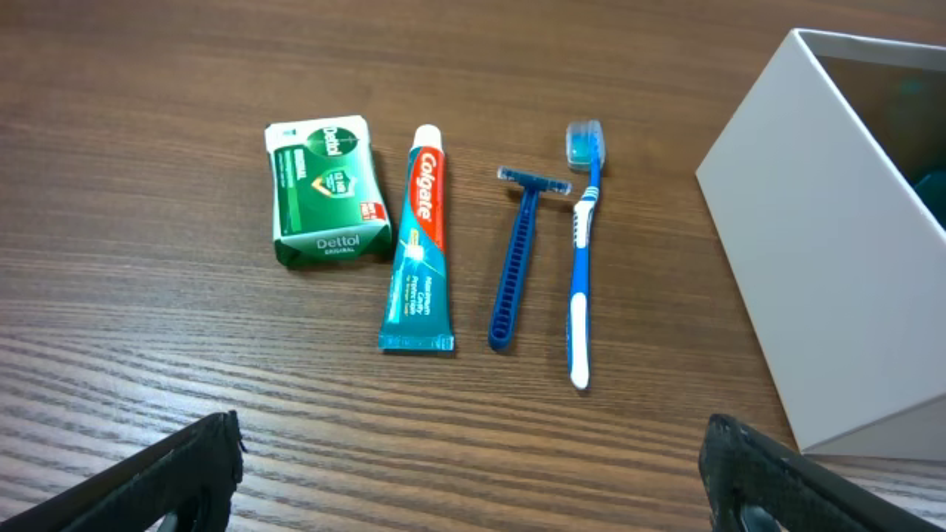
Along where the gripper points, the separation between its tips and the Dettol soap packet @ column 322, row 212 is 15 cm.
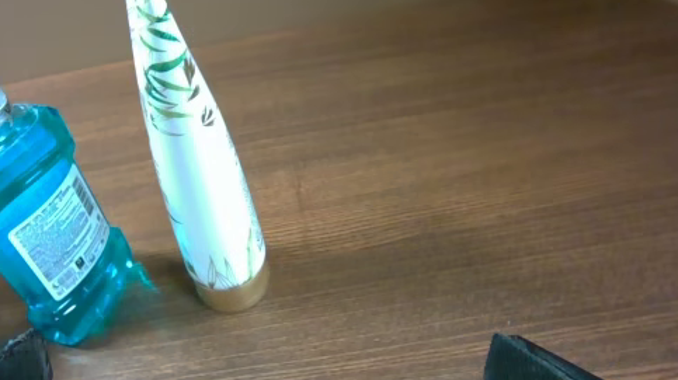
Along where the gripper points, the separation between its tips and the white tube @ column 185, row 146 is 12 cm.
